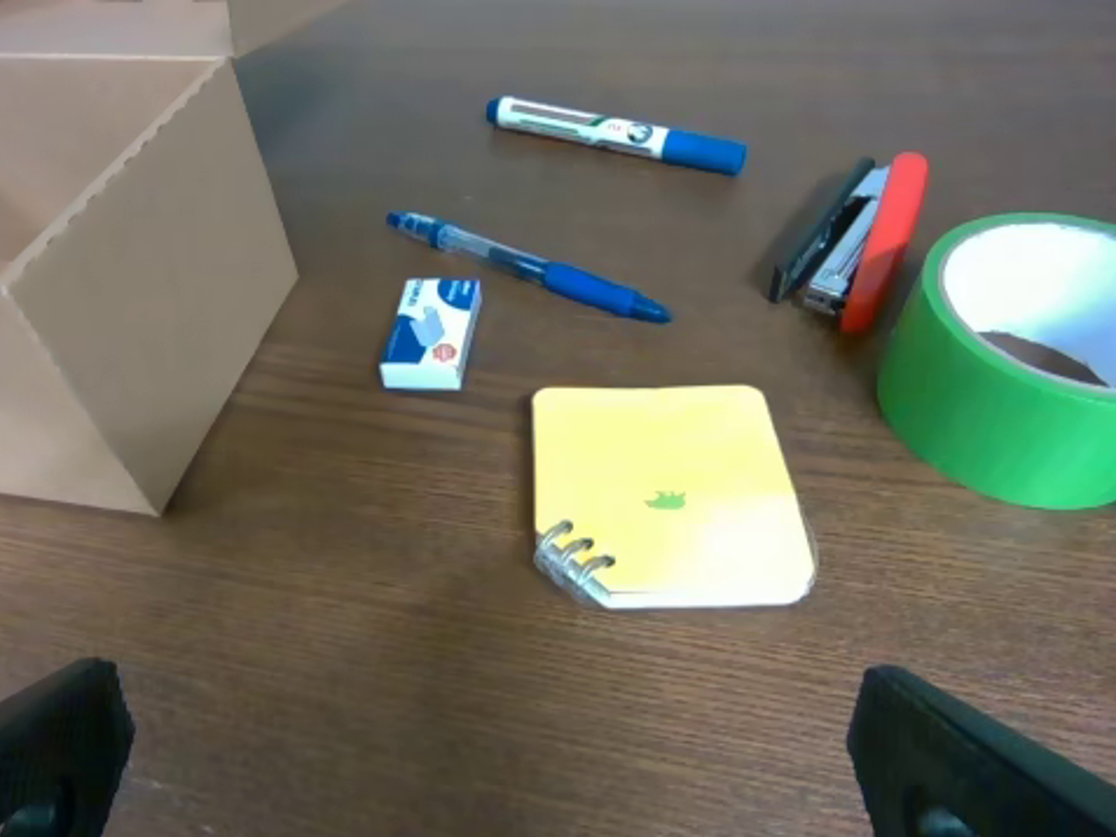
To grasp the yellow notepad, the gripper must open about 8.0 cm.
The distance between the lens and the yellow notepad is 24.5 cm.
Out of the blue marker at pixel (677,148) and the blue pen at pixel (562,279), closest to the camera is the blue pen.
